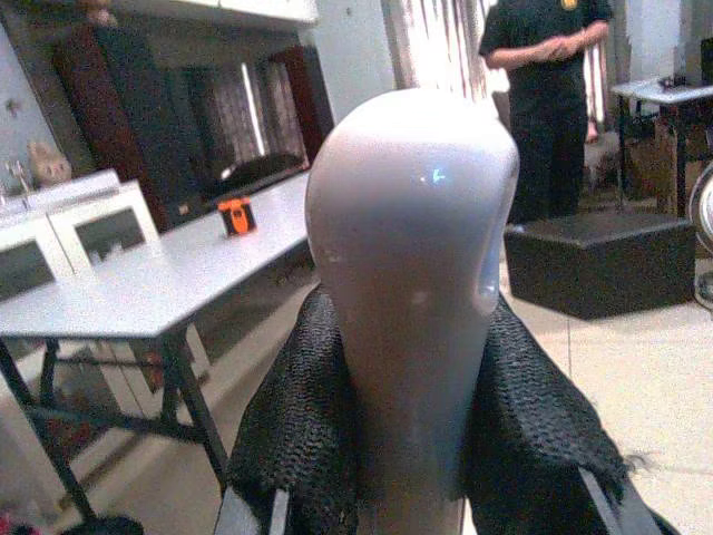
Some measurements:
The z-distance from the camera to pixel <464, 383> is 6.1 cm.
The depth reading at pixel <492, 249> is 6.1 cm.
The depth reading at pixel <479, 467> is 6.8 cm.
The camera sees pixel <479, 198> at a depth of 5.9 cm.
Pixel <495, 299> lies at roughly 6.0 cm from the camera.
